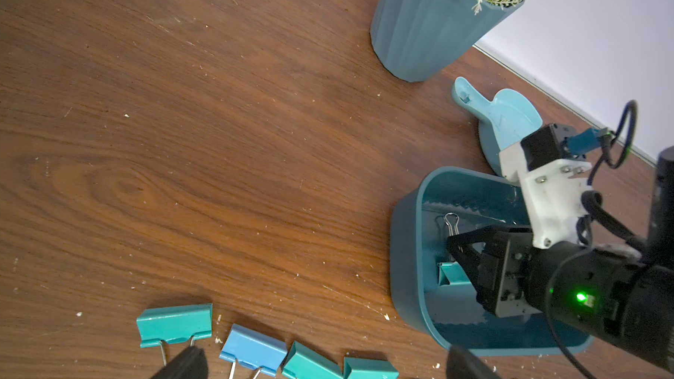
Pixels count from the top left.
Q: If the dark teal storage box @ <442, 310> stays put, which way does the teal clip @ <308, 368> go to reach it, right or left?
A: Right.
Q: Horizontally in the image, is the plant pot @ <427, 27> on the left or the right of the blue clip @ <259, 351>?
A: Right.
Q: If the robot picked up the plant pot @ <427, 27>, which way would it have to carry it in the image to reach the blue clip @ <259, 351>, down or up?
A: Down.
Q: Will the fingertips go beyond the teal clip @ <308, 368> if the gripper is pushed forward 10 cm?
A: Yep.
